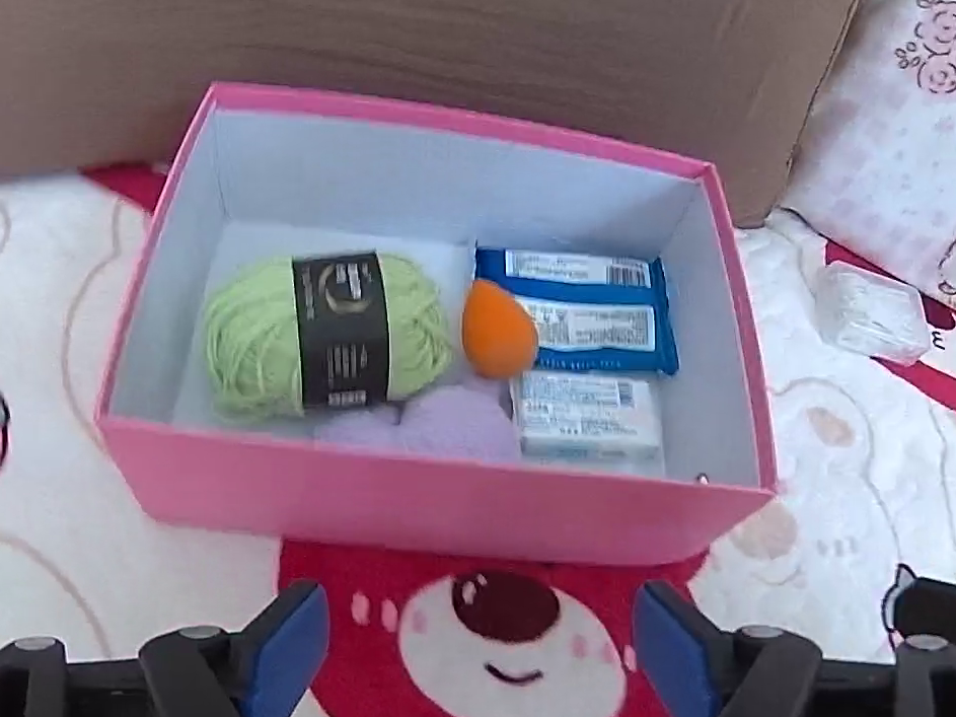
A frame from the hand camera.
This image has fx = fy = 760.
<question>If the image were mirrored left-to-right, which side would the white packet near (589, 418) be on relative to the green yarn ball near (325, 337), left or right?</question>
<answer>left</answer>
<question>If you cut the photo vertically between the green yarn ball near (325, 337) and the orange sponge near (498, 329), would the orange sponge near (498, 329) be on the right-hand piece?</question>
<answer>yes</answer>
